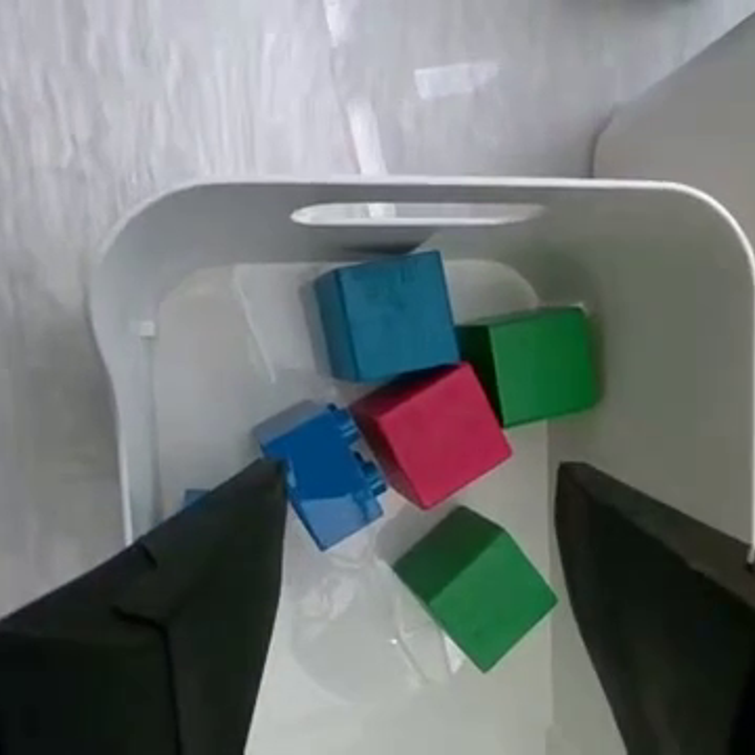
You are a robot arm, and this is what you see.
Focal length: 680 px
[request] Which side of the green cube at (531,365), right or left in the camera view, faces away from the blue cube at (386,315)?
[reply] right
[request] Which way should the wrist shift in the image, left or right, to go from hovering above the green cube at (531,365) to hovering above the blue cube at (386,315)?
[reply] left
